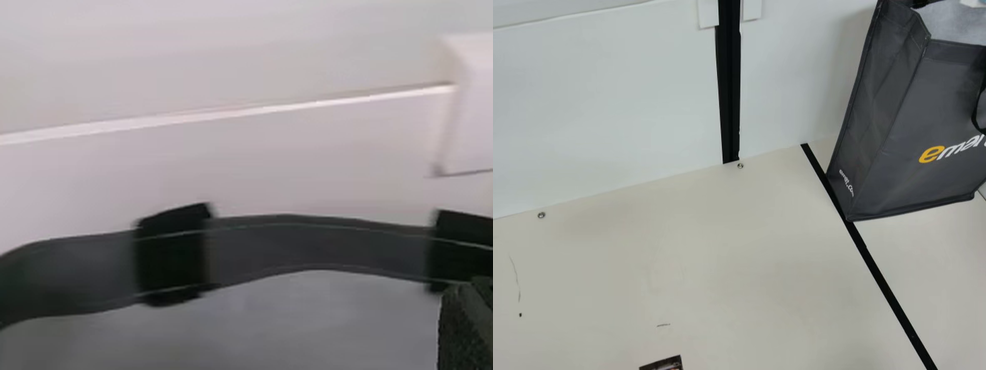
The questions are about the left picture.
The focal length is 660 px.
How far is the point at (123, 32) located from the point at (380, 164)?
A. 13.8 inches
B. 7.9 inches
B.
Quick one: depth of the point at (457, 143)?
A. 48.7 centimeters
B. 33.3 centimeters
B.
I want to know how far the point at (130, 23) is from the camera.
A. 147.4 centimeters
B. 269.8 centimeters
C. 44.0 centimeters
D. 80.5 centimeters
C.
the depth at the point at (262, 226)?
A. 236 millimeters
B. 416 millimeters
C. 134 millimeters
A.
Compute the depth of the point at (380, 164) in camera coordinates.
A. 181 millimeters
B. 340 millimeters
B.
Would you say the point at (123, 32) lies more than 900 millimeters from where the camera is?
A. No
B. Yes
A.
